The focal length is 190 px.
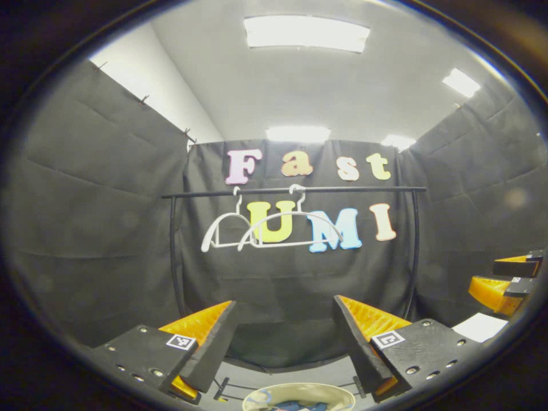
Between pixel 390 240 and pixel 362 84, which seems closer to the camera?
pixel 390 240

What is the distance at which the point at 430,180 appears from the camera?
1057 mm

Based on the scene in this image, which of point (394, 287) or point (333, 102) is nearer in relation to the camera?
point (394, 287)

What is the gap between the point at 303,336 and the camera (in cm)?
97.1

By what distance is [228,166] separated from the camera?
4.813 feet

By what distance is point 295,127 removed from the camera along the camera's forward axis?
9.145 ft

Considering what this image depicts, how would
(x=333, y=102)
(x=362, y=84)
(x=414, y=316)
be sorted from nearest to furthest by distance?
1. (x=414, y=316)
2. (x=362, y=84)
3. (x=333, y=102)

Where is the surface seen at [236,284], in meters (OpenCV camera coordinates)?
(-0.259, 0.604, 1.110)

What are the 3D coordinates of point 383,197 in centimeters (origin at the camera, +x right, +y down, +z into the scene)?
(86.3, -7.7, 125.9)

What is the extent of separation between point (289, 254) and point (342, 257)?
0.36 metres

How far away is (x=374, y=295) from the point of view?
106.7 centimetres

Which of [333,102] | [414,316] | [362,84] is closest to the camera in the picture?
[414,316]

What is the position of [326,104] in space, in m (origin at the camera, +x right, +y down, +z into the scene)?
(0.722, -1.622, 2.132)

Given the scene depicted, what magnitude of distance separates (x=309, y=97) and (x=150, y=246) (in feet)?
8.41

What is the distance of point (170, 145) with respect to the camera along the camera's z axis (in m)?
1.27

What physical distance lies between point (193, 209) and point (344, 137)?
2.81m

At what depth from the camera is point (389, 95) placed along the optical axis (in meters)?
1.59

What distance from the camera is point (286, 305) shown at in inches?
41.76

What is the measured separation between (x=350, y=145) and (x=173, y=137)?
5.150ft

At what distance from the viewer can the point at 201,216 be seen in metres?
1.26

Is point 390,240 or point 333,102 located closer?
point 390,240

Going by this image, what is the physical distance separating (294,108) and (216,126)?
1.45 metres

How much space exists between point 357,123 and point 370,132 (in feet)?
1.19
